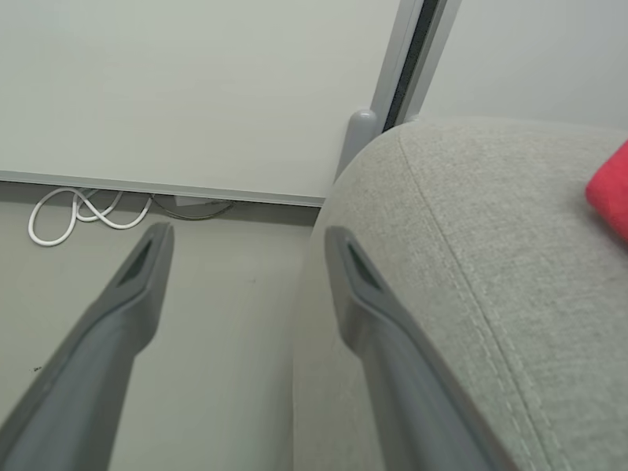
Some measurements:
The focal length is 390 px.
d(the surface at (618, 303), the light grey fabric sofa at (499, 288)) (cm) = 3.8
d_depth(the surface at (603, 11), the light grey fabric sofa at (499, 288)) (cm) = 35.5
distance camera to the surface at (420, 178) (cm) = 24.7
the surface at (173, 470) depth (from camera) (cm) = 38.8
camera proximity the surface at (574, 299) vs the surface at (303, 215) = surface at (574, 299)
